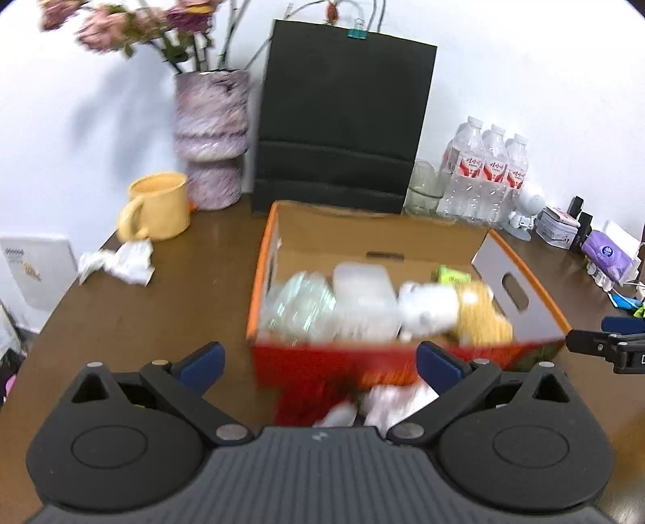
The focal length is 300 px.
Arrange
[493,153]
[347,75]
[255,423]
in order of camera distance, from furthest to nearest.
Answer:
[493,153], [347,75], [255,423]

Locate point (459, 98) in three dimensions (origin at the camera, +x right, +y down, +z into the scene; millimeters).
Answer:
(273, -337, 474)

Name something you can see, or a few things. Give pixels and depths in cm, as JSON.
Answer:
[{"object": "vase", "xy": [212, 137], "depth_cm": 40.3}]

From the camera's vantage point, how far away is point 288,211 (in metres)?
0.384

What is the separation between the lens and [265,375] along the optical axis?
231 mm

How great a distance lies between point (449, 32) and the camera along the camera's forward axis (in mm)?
390

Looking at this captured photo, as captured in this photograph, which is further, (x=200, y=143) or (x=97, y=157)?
(x=97, y=157)

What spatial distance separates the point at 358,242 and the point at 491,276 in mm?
206

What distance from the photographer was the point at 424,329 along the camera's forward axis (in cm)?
28.4

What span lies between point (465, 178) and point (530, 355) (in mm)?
397

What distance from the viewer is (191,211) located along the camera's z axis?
479 mm

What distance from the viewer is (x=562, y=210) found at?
620 millimetres

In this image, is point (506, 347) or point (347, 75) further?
point (347, 75)

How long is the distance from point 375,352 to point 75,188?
757mm

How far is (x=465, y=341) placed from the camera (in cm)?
27.1

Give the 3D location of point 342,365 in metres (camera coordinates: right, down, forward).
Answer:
(0.017, 0.072, 0.221)

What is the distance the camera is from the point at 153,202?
36.5cm

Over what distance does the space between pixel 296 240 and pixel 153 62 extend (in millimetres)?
459
